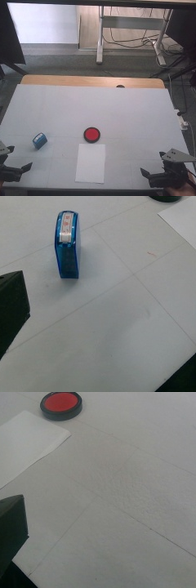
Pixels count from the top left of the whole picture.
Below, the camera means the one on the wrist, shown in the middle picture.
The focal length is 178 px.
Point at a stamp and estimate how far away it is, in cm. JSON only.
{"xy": [66, 244], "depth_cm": 15.9}
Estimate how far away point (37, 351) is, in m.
0.165
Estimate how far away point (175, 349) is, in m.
0.178
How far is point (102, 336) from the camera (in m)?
0.177
